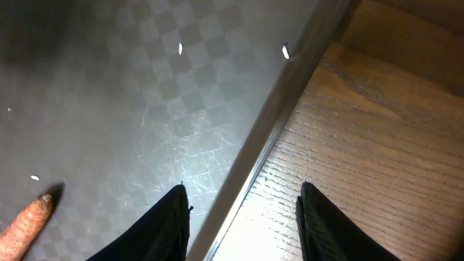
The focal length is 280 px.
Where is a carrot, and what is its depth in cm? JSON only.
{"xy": [10, 245], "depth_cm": 20.9}
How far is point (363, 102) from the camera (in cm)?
14.4
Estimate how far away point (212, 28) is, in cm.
15.7
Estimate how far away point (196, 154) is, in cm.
17.2
